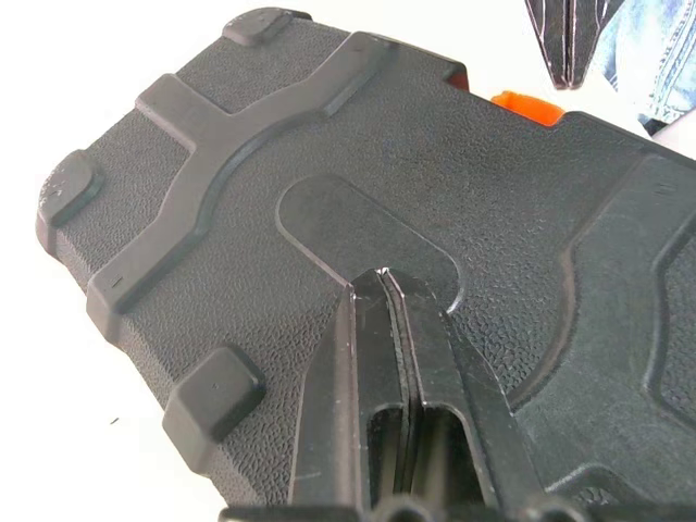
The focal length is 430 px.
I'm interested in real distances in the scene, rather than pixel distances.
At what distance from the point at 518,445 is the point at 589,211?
0.08 meters

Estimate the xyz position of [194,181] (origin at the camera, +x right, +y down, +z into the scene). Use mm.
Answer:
(-55, -29, 153)

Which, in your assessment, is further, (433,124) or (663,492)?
(433,124)

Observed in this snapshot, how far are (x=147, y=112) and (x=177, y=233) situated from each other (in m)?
0.05

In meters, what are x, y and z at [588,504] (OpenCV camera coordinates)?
(0.045, 0.045, 0.079)

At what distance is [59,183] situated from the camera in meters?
0.16

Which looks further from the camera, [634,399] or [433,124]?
[433,124]

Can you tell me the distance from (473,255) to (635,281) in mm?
37

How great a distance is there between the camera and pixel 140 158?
16.6 centimetres

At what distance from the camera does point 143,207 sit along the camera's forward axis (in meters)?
0.15

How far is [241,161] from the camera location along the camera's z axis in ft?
0.49

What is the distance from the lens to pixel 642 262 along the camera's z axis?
101 millimetres

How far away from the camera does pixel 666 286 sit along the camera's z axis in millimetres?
97

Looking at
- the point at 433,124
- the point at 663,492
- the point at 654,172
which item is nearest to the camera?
the point at 663,492

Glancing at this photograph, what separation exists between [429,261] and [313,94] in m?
0.08

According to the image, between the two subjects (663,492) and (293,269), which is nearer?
(663,492)

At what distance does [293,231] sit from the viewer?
0.423 feet

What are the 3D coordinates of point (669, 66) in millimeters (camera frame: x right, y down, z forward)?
(418, -254, 553)

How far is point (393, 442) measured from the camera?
61 mm

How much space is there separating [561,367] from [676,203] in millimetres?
46

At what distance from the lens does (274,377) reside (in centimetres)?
10.7

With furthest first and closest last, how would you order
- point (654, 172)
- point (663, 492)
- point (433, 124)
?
point (433, 124), point (654, 172), point (663, 492)

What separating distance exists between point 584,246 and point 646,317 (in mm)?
21
